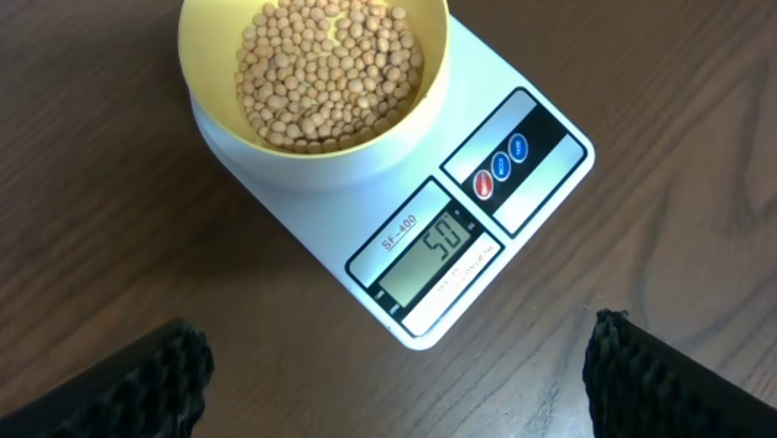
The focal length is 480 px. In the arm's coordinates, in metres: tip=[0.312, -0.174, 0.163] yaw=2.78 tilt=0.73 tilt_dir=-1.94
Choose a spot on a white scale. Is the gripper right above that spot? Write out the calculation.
White scale: pixel (468, 214)
Spot straight below the gripper: (396, 326)
Gap right in the image: about 0.038 m
Gap up in the image: about 0.058 m
Image right, in the arm's axes = (cos(yaw), sin(yaw)) = (cos(2.78), sin(2.78)) = (-0.935, 0.354)
Image up, in the arm's axes = (-sin(yaw), cos(yaw)) = (-0.354, -0.935)
Move = gap right * image right + gap up * image up = 0.038 * (-0.935, 0.354) + 0.058 * (-0.354, -0.935) = (-0.056, -0.041) m
Goal = tip + move = (0.312, -0.174) + (-0.056, -0.041) = (0.256, -0.215) m
Distance to move = sqrt((-0.056)^2 + (-0.041)^2) = 0.069 m
Lined up (within 0.02 m)? 0.069 >= 0.02, so no
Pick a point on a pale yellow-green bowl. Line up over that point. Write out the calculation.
Pale yellow-green bowl: pixel (315, 50)
Spot straight below the gripper: (396, 326)
Gap right in the image: about -0.043 m
Gap up in the image: about 0.138 m
Image right, in the arm's axes = (cos(yaw), sin(yaw)) = (cos(2.78), sin(2.78)) = (-0.935, 0.354)
Image up, in the arm's axes = (-sin(yaw), cos(yaw)) = (-0.354, -0.935)
Move = gap right * image right + gap up * image up = -0.043 * (-0.935, 0.354) + 0.138 * (-0.354, -0.935) = (-0.009, -0.144) m
Goal = tip + move = (0.312, -0.174) + (-0.009, -0.144) = (0.303, -0.318) m
Distance to move = sqrt((-0.009)^2 + (-0.144)^2) = 0.144 m
Lined up before moving (within 0.02 m)? 0.144 >= 0.02, so no
